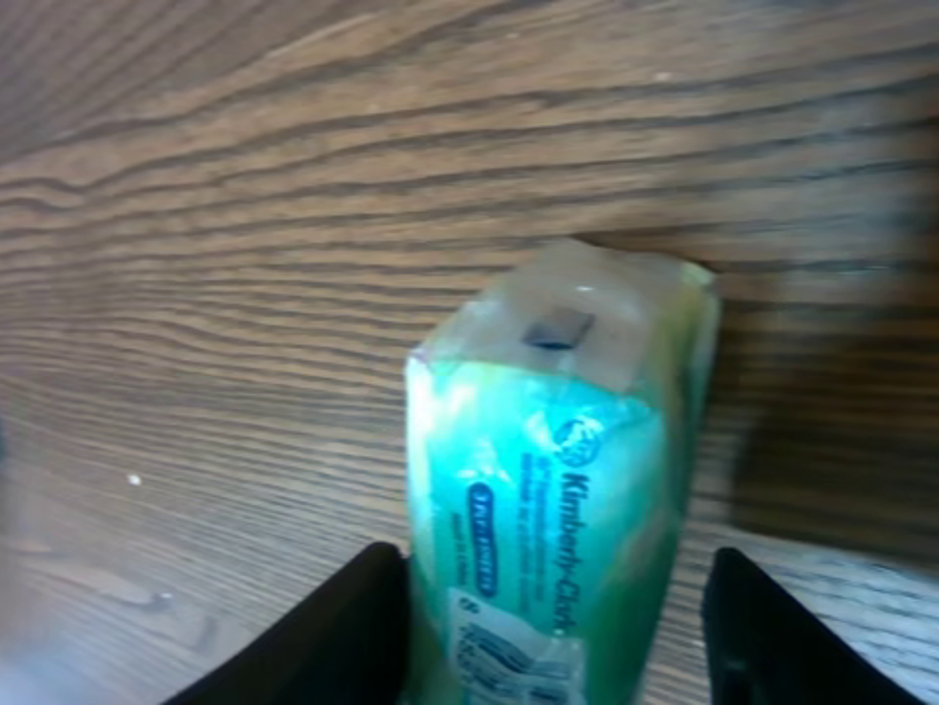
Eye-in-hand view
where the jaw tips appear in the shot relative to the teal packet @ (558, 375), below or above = below
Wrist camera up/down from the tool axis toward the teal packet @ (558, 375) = up
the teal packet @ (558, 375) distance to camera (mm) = 65
